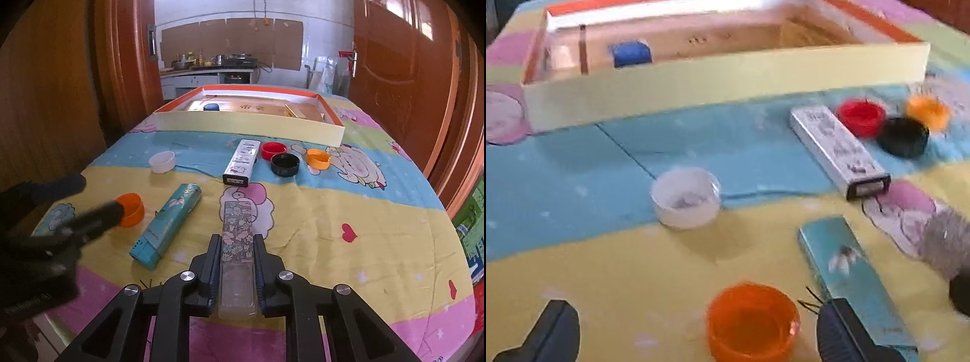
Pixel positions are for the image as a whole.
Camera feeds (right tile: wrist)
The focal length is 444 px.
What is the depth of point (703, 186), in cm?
19.8
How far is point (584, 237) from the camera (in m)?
0.19
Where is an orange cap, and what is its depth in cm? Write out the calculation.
Location: (753, 336)
Edges: (706, 329), (799, 329)
Size in pixels = 799 - 706 = 93 px
Physical size ≈ 3.0 cm
Depth = focal length * physical size / size in pixels = 444 * 3.0 / 93 = 14.3 cm
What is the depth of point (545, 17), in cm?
40.8
